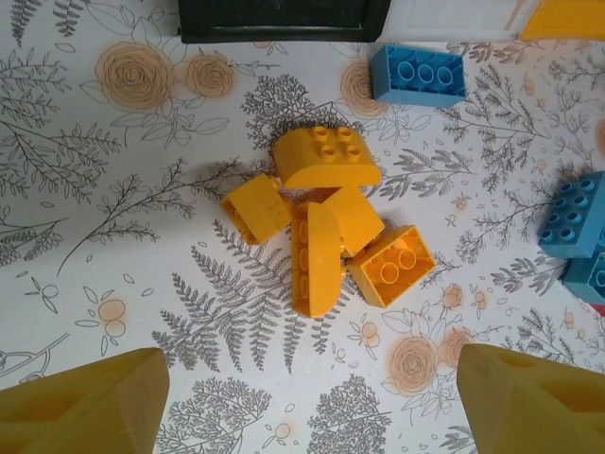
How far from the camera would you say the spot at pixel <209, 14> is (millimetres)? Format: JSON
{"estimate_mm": 193}
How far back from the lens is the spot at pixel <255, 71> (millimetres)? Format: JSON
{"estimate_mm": 230}
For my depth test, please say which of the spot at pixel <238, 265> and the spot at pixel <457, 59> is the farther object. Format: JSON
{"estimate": "spot at pixel <457, 59>"}
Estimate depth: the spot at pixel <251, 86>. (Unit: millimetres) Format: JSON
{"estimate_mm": 229}
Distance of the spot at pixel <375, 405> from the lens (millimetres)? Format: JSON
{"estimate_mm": 243}
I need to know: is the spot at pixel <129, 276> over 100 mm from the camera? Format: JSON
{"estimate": true}
